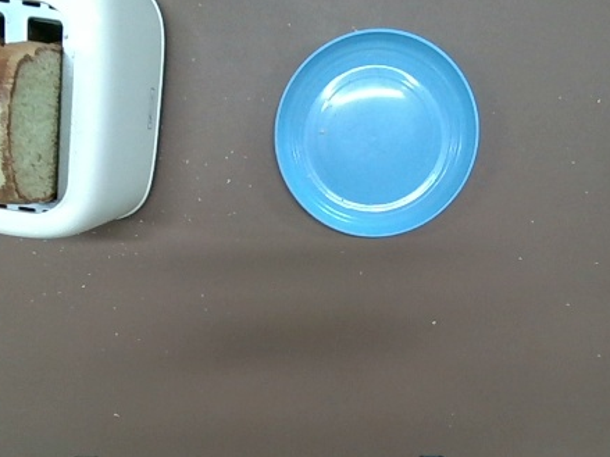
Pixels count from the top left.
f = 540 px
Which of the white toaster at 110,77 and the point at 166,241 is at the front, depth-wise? the white toaster at 110,77
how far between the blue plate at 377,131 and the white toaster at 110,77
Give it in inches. about 10.3 in
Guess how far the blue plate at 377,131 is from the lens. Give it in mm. about 549 mm
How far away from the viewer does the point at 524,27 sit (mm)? about 539 mm
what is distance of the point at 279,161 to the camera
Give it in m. about 0.535 m
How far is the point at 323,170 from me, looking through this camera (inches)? about 21.8 in
